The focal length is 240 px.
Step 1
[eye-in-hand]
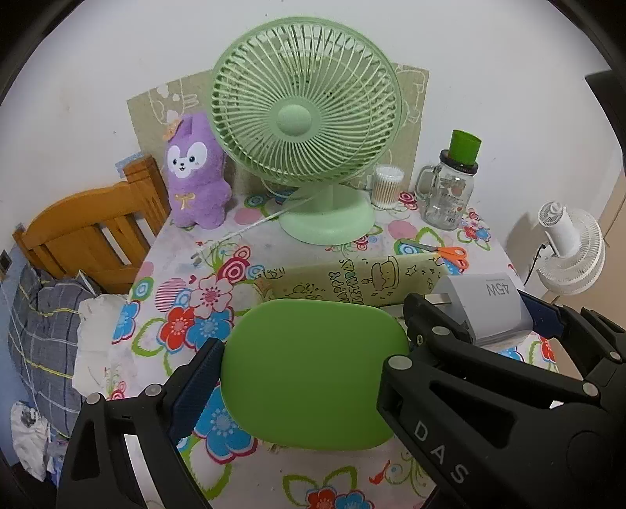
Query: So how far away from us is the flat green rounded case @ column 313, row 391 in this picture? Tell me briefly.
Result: It's 9.6 cm away.
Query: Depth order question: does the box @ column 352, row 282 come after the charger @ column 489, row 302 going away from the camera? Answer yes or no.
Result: yes
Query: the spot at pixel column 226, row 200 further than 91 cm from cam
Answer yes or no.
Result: no
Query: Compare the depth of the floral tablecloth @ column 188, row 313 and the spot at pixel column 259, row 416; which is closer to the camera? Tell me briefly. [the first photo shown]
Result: The spot at pixel column 259, row 416 is nearer.
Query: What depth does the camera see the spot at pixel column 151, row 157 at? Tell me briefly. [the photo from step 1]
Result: Estimated at 37.7 cm.
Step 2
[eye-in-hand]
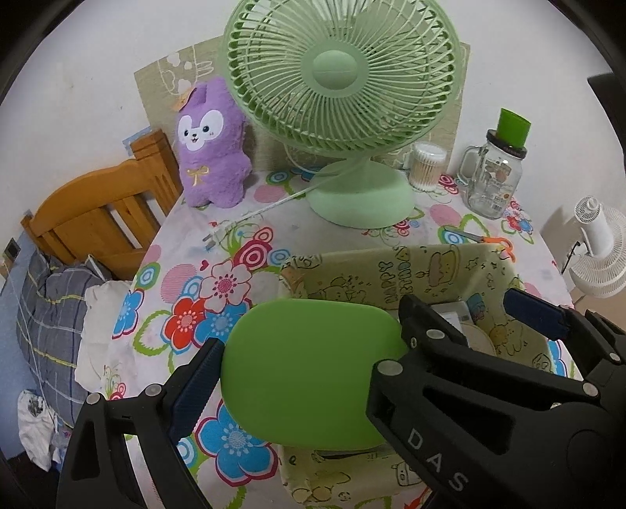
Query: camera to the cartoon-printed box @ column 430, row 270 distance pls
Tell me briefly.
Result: 18.1 cm, roughly.
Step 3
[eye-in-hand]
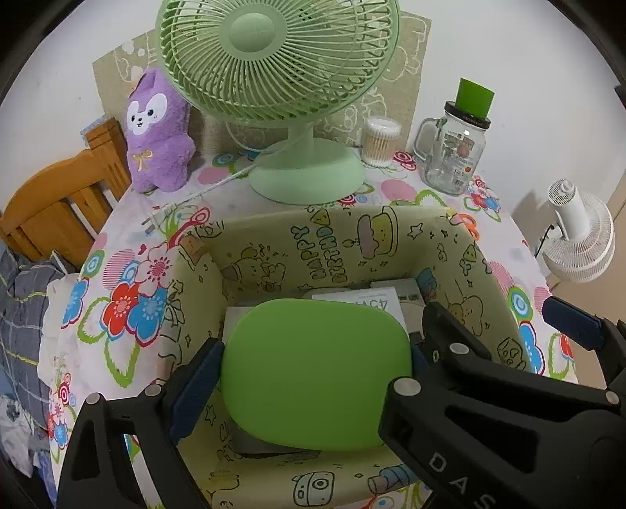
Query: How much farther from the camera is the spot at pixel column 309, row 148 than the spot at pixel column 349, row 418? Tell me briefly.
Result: 20.8 cm, approximately.
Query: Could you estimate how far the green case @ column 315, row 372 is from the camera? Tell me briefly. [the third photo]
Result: Close to 10.0 cm.
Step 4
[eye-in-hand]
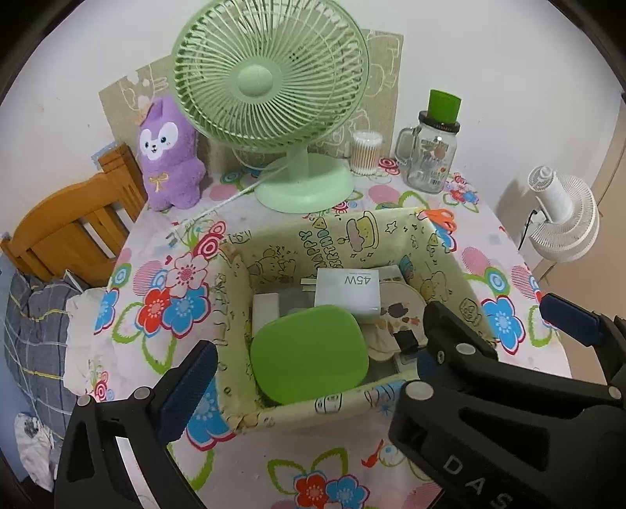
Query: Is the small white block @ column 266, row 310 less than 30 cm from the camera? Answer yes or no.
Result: yes
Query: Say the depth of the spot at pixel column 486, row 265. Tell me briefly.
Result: Roughly 29.1 cm.
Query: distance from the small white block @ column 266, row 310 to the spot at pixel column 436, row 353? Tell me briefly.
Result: ~16.7 cm
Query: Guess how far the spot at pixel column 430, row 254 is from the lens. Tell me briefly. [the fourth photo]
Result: Maybe 20.5 cm.
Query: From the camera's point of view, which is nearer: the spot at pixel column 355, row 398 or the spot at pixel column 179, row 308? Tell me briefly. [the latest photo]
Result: The spot at pixel column 355, row 398 sits closer.
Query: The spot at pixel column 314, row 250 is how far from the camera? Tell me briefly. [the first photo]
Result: About 37.9 cm from the camera.
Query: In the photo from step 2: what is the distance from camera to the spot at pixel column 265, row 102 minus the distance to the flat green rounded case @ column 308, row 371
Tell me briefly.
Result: The gap is 7.7 cm.
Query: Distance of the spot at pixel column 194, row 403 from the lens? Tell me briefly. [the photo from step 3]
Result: About 7.4 cm from the camera.
